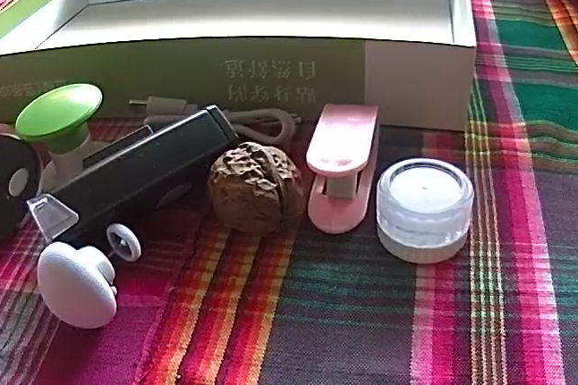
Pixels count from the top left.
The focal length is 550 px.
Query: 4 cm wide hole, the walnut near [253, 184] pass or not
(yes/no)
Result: yes
